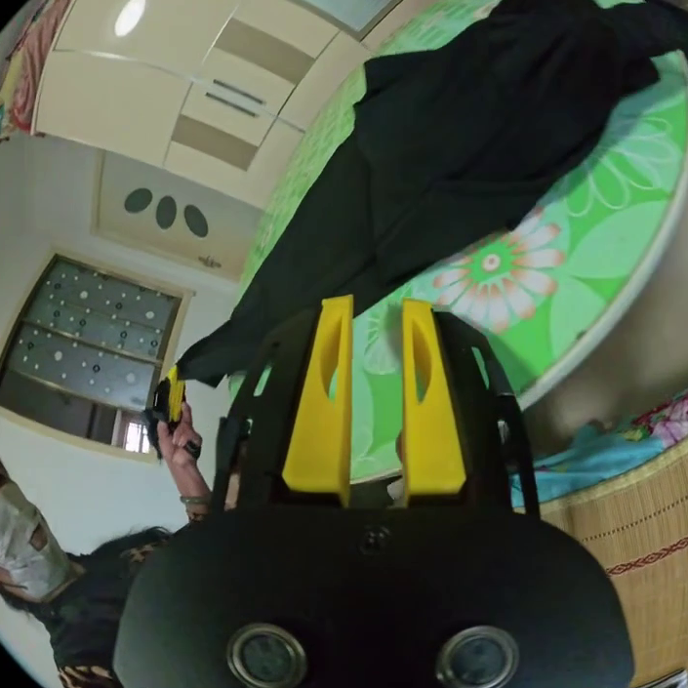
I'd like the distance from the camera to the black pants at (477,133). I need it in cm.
11.5 cm.
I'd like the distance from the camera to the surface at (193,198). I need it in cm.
202.3 cm.
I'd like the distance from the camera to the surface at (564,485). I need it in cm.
32.8 cm.
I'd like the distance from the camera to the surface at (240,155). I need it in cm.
118.2 cm.
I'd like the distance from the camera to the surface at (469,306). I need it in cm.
15.9 cm.
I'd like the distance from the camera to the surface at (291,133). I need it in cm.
111.3 cm.
